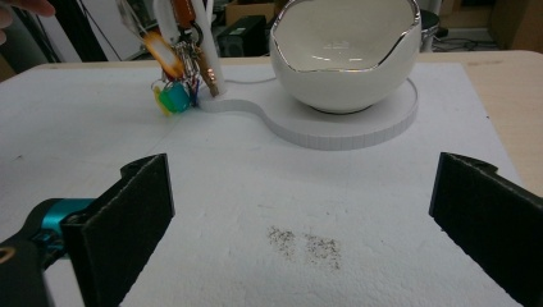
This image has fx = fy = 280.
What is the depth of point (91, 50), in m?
1.31
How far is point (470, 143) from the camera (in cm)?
23.7
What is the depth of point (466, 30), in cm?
208.1
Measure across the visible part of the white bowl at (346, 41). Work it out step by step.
Actual size: about 12.2 cm
Edge pixels: (270, 56), (415, 56)
Size in pixels = 415 - 270 = 145 px
